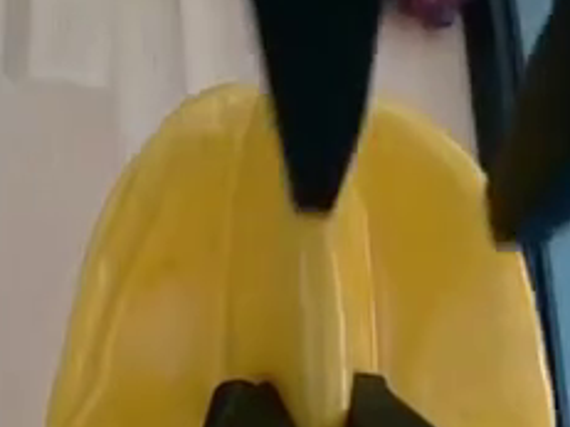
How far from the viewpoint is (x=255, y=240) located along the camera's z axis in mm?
112

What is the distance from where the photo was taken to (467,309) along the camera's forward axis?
119 millimetres

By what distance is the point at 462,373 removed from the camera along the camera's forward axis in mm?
116

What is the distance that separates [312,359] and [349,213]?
0.080 ft

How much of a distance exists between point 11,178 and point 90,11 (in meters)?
0.082

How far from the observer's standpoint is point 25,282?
0.281 metres

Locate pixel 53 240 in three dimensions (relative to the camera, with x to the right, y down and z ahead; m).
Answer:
(-0.087, 0.010, 0.291)

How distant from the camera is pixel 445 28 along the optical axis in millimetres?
439

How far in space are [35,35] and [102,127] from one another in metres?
0.043

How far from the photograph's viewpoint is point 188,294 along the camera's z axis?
11.4 centimetres

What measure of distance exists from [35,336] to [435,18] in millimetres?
254

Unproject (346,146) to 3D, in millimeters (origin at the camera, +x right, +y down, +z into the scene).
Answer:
(7, -8, 104)

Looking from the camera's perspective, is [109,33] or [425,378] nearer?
[425,378]

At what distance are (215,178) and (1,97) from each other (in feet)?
0.677

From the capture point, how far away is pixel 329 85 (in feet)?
0.328

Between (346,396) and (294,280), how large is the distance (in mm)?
17

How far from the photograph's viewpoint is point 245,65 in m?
0.364

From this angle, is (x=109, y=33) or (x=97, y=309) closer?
(x=97, y=309)

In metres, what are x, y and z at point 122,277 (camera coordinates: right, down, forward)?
(-0.025, 0.010, 0.117)

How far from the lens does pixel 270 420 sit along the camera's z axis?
0.296ft
